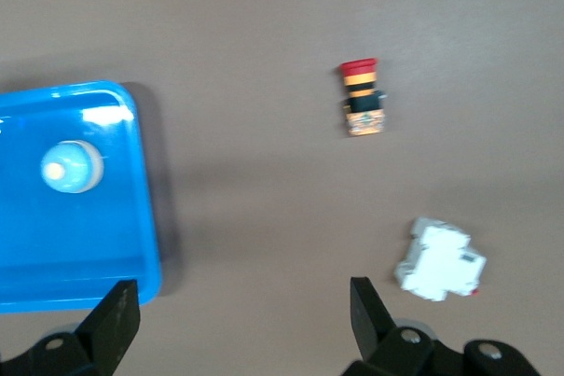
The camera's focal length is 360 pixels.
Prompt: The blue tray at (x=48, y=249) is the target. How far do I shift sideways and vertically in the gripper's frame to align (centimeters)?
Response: left by 26.6, down by 9.7

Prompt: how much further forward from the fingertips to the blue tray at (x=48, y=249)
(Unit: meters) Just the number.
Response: 0.287

